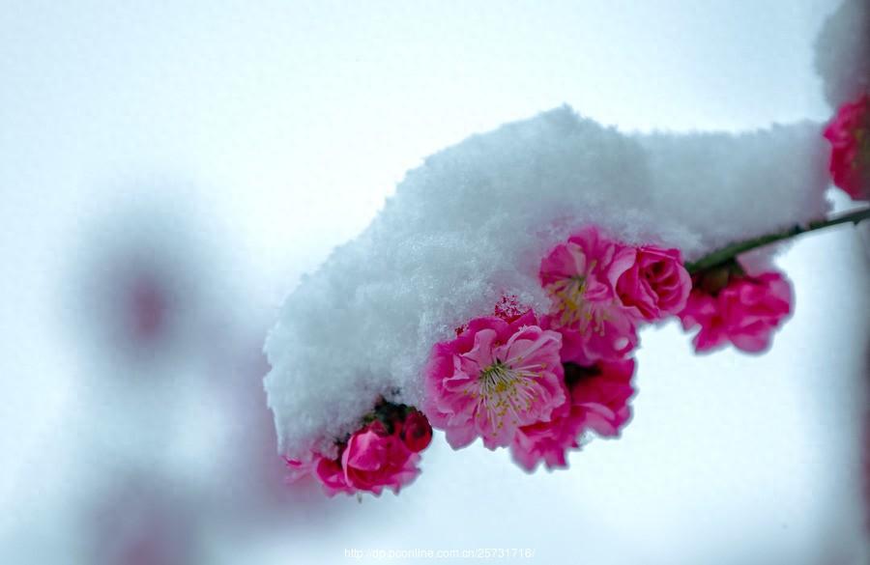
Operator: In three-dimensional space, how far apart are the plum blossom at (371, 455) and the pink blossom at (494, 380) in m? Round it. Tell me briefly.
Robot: I'd say 0.03 m.
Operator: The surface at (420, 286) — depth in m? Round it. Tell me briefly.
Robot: About 0.15 m from the camera.
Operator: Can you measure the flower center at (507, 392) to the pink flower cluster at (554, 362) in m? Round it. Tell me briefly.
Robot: Around 0.01 m, point to point.
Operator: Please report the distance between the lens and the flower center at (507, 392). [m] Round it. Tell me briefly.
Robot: Around 0.15 m.
